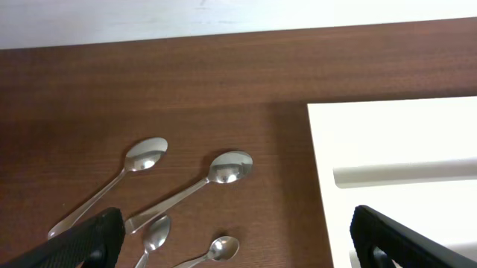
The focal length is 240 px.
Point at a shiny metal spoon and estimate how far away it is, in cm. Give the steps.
Position in the image: (158, 231)
Endpoints: (143, 237), (159, 246)
Apparent size = √((159 − 143)² + (246 − 237)²) = 18 px
Physical size ≈ 2.4 cm
Depth = focal length × physical size / apparent size = 240 × 2.4 / 18 = 32.0 cm
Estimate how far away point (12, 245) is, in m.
0.30
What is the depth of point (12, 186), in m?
0.33
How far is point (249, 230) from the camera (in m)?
0.31
